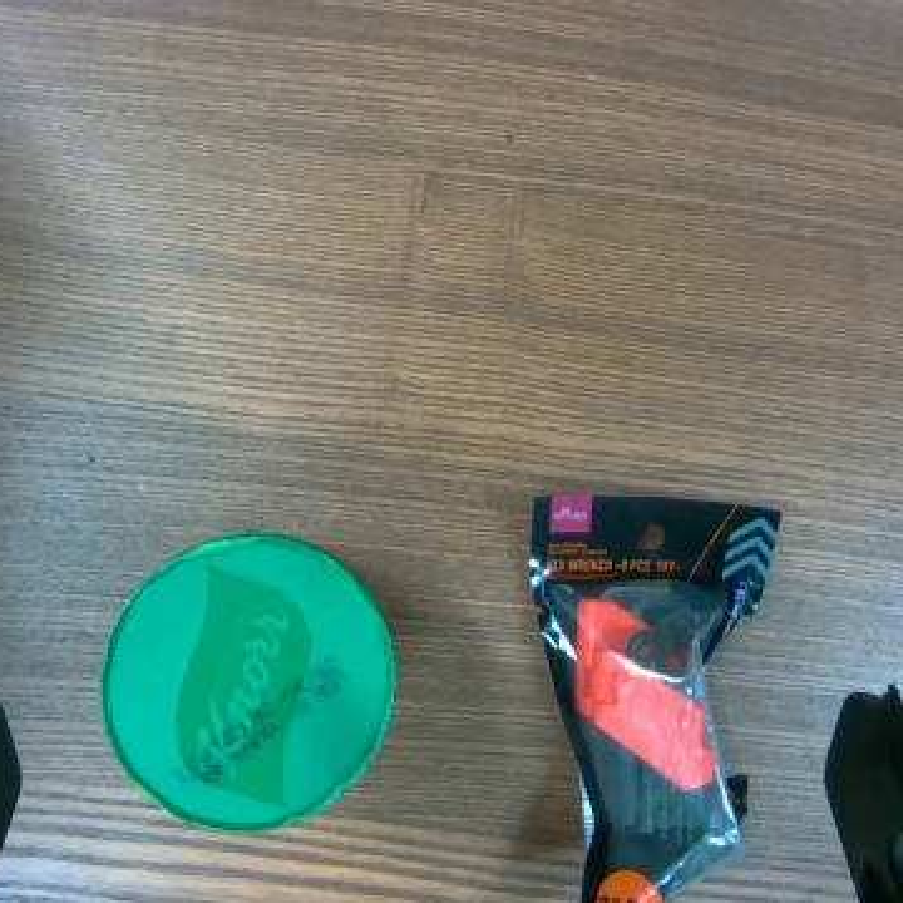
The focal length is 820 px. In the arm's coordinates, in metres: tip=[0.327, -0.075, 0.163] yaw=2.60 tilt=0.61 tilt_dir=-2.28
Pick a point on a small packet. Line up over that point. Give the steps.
Small packet: at (650, 565)
Going straight down, the gripper lands at: (373, 661)
Gap right in the image ≈ 0.096 m
Gap up in the image ≈ 0.023 m
Image right, in the arm's axes = (cos(yaw), sin(yaw)) = (cos(2.60), sin(2.60)) = (-0.857, 0.516)
Image up, in the arm's axes = (-sin(yaw), cos(yaw)) = (-0.516, -0.857)
Move = gap right × image right + gap up × image up = 0.096 × (-0.857, 0.516) + 0.023 × (-0.516, -0.857) = (-0.094, 0.030) m
Target = tip + move = (0.327, -0.075) + (-0.094, 0.030) = (0.233, -0.045) m
Length of the move = √((-0.094)² + 0.030²) = 0.099 m
Lined up to begin with (within 0.02 m)? 0.099 ≥ 0.02, so no
